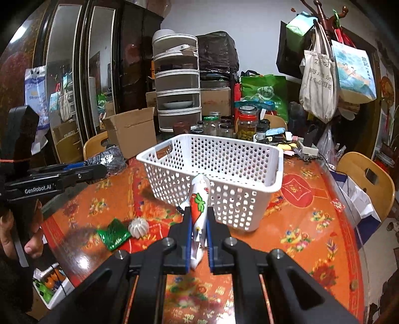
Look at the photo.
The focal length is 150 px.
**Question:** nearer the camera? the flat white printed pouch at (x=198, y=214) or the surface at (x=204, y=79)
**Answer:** Closer: the flat white printed pouch at (x=198, y=214)

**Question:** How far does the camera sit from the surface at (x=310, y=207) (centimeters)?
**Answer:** The camera is 31.4 cm from the surface at (x=310, y=207).

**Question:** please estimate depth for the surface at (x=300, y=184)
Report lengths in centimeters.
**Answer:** That's 40.4 cm.

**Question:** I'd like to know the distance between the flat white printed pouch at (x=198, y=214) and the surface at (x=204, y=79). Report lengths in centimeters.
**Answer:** Roughly 111.5 cm.

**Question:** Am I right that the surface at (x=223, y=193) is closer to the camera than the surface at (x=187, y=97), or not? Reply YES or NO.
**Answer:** YES

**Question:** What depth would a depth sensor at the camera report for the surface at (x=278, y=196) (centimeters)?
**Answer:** 36.8 cm or so.

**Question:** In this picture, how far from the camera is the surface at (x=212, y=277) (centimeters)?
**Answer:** About 20.6 cm from the camera.

